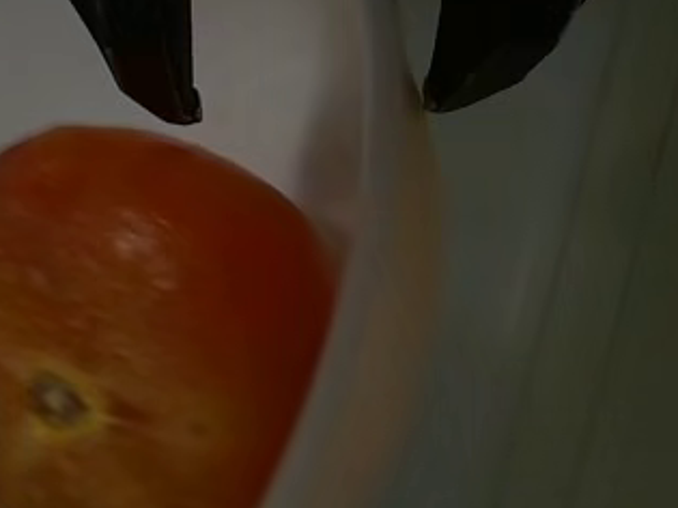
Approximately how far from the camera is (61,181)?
4.49 inches

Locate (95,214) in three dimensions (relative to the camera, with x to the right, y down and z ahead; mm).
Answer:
(-32, -5, 111)

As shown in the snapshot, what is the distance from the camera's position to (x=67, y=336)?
0.110 m

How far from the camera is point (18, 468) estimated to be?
0.111 metres

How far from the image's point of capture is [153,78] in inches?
3.62

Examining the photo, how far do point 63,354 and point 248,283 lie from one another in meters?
0.026

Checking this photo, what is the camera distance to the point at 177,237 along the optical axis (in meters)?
0.109

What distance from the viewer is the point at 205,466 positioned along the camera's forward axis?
0.107 meters

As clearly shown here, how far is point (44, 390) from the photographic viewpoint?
11.0cm

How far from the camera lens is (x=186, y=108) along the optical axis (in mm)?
101

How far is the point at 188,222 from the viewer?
0.109 metres

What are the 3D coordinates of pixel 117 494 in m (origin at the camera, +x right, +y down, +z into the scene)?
(-0.028, 0.031, 0.107)

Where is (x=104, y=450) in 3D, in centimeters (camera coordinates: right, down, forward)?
(-3.0, 2.5, 10.6)

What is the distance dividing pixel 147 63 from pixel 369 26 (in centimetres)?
2.4
